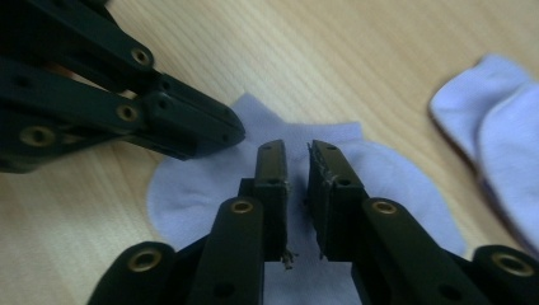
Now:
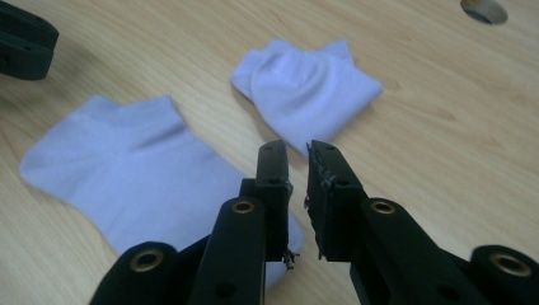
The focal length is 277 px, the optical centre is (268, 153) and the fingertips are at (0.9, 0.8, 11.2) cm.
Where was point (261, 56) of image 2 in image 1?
[484, 82]
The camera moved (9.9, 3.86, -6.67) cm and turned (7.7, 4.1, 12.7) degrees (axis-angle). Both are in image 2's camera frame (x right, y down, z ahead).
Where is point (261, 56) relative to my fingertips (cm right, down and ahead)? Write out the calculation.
Same point in image 1: (484, 82)
Lens distortion: small
Without the rotation = (484, 82) rotated by (-7.7, -4.1, -12.7) degrees = (432, 83)
Disparity in x = 432 − 261 = 171 px
Pixels from centre = 432 − 268 = 164 px
Depth = (focal length × move right − pixels from centre × move ahead) ÷ disparity = (277 × 9.9 − 164 × (-6.67)) ÷ 171 = (2742.3 − (-1093.88)) ÷ 171 = 3836.18 ÷ 171 = 22.4 cm
Right of the camera = (x − centre x) × depth ÷ focal length = (261 − 268) × 22.4 ÷ 277 = -0.6 cm
Down from the camera = (y − centre y) × depth ÷ focal length = (56 − 153) × 22.4 ÷ 277 = -7.8 cm
From the fingertips = (right, down, depth) − fingertips = (-0.6, -7.8, 22.4) − (0.9, 0.8, 11.2) = (-1.5, -8.6, 11.2) cm
Between the fingers? no
